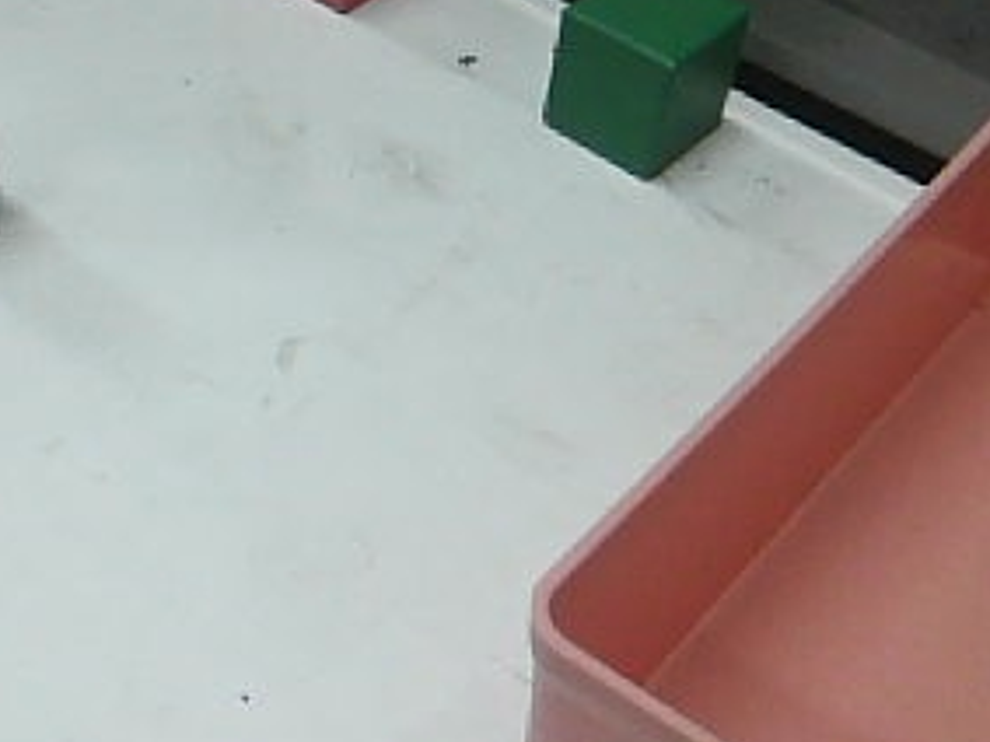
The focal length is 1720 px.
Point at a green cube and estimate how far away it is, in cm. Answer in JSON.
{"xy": [648, 43], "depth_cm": 58.8}
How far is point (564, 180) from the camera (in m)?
0.618
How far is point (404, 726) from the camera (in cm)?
46.7
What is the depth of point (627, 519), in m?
0.389
